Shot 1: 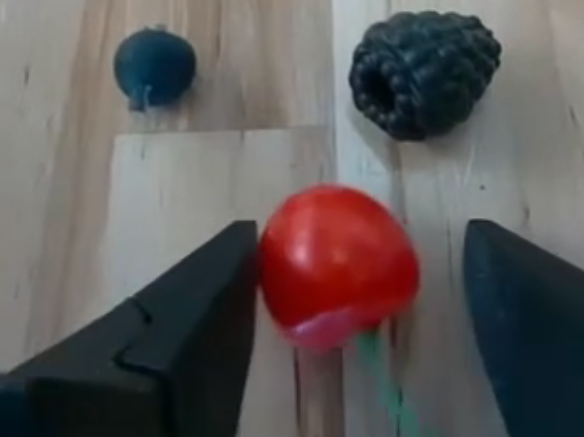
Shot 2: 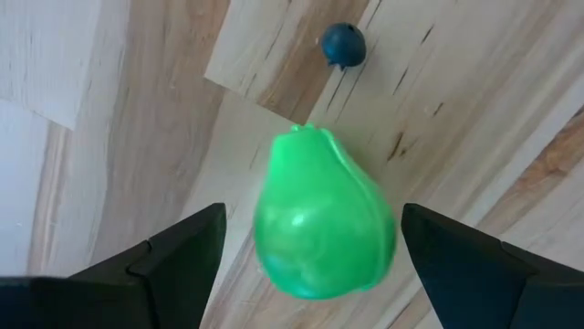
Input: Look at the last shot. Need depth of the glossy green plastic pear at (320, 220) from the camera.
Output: roughly 92 mm
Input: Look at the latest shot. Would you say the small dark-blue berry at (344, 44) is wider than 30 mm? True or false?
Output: false
